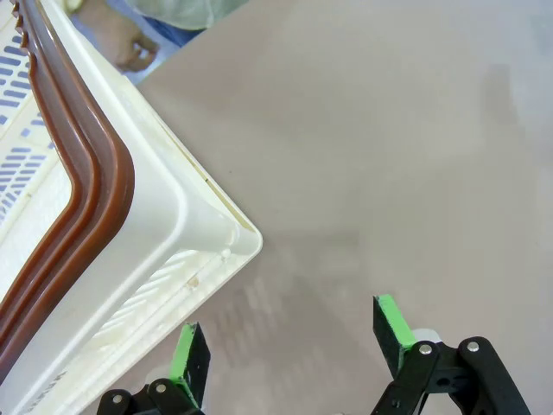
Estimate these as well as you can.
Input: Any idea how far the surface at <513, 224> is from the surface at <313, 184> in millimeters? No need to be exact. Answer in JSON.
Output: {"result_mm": 209}
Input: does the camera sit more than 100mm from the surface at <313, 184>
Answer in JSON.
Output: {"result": true}
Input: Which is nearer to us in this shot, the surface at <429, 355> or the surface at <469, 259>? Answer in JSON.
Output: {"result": "surface at <429, 355>"}
